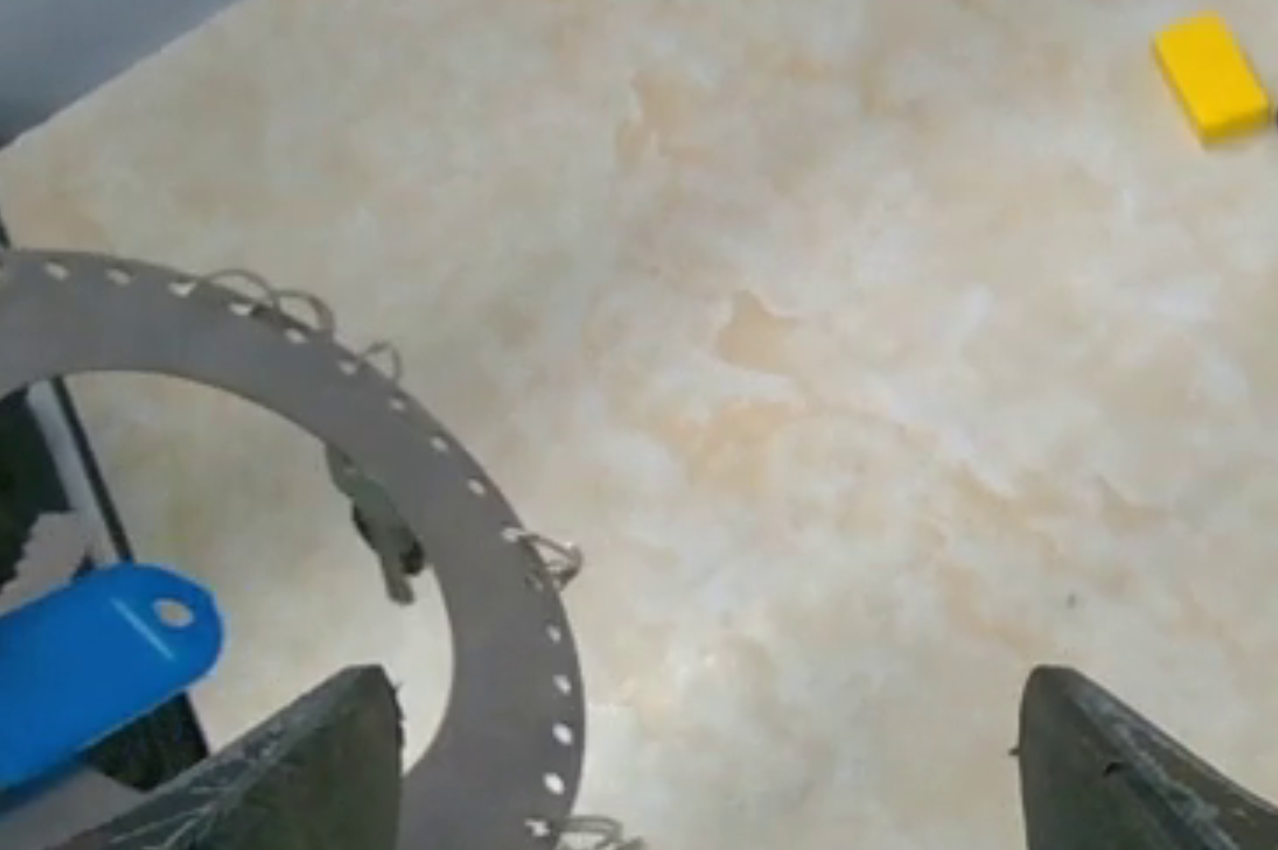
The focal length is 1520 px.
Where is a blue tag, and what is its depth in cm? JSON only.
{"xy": [103, 645], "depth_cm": 20.5}
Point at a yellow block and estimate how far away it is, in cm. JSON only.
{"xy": [1209, 75], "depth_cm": 54.4}
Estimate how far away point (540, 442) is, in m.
0.554
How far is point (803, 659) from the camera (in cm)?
49.2
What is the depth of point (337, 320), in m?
0.604
